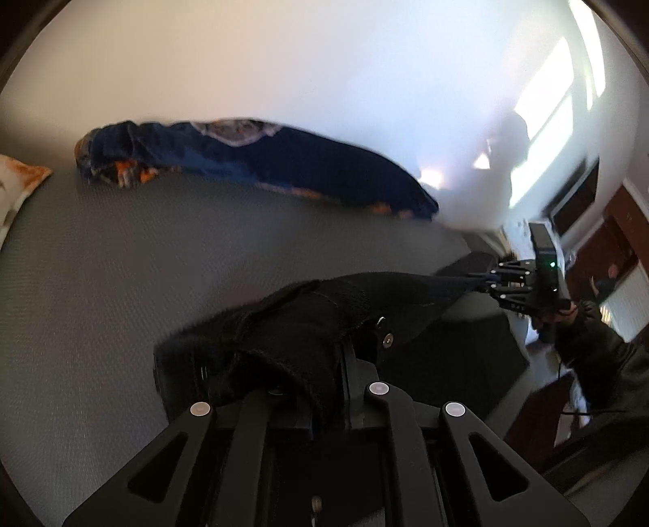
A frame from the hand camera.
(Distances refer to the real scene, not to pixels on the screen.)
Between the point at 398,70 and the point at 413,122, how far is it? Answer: Approx. 14.0 cm.
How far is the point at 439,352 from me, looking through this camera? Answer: Approx. 36.3 cm.
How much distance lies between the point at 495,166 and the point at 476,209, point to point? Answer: Approx. 21.9 cm.
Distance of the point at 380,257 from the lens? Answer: Approx. 45.4 cm.
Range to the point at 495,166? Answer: Approx. 66.7 cm.
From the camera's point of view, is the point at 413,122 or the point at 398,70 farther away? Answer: The point at 413,122.
